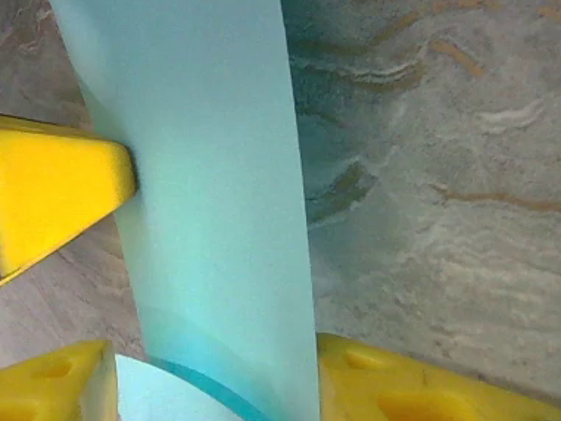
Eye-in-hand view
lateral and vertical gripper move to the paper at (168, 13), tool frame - 0.008 m left; 0.045 m up
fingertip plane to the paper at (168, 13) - 0.054 m
